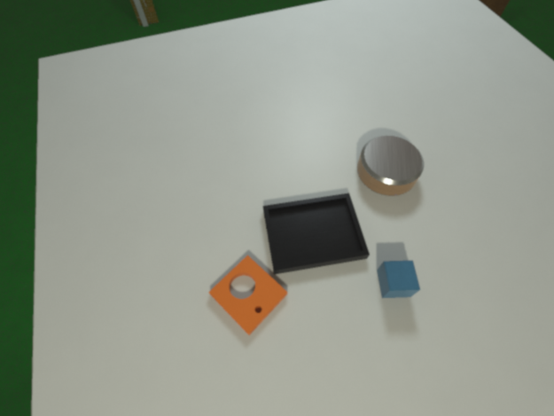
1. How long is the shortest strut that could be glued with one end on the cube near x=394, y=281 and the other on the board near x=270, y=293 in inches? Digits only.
4.3
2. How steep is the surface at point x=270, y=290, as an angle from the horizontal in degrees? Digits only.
0
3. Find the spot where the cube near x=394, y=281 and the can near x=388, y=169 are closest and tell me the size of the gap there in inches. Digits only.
4.1
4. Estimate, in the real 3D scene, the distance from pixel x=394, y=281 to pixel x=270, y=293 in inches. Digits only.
5.4
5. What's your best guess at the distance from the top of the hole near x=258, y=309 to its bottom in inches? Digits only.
0.4
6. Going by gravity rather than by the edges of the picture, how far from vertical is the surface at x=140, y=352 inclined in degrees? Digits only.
90
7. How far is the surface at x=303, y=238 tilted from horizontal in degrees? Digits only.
0
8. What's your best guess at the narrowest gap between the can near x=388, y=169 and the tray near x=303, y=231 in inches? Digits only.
1.3
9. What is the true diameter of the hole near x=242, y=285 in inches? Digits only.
1.2
